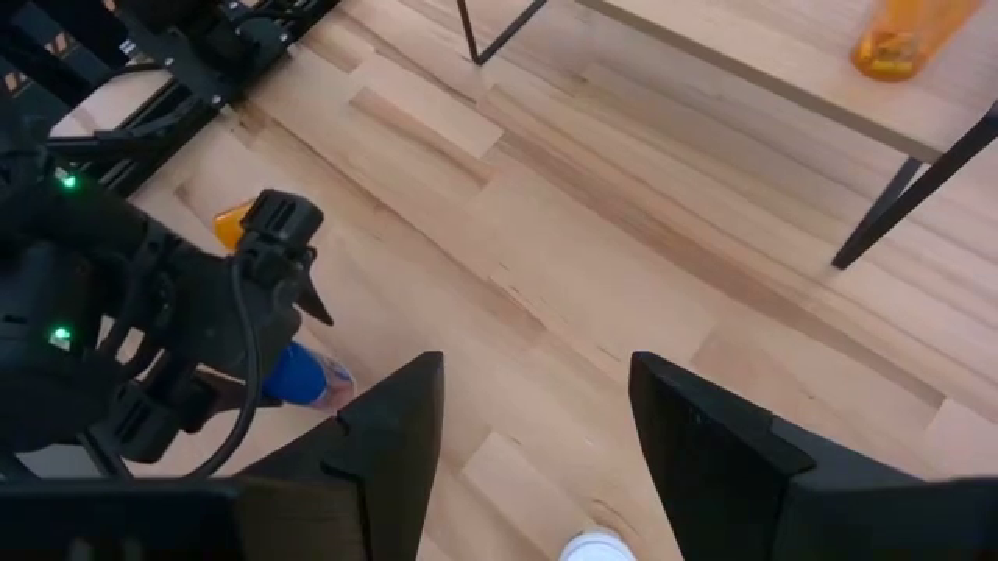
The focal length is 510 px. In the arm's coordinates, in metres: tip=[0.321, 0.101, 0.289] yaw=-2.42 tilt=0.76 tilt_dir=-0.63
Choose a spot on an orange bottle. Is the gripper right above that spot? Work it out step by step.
Orange bottle: at (913, 25)
Going straight down, the gripper lands at: (591, 450)
Gap right in the picture ≈ 0.187 m
Gap up in the picture ≈ 0.199 m
Picture right, in the arm's axes = (cos(yaw), sin(yaw)) = (cos(-2.42), sin(-2.42)) = (-0.751, -0.661)
Picture up, in the arm's axes = (-sin(yaw), cos(yaw)) = (0.661, -0.751)
Move = gap right · picture right + gap up · picture up = 0.187 · (-0.751, -0.661) + 0.199 · (0.661, -0.751) = (-0.009, -0.273) m
Goal = tip + move = (0.321, 0.101) + (-0.009, -0.273) = (0.312, -0.172) m
Length of the move = √((-0.009)² + (-0.273)²) = 0.273 m
Lined up (within 0.02 m)? 0.273 ≥ 0.02, so no
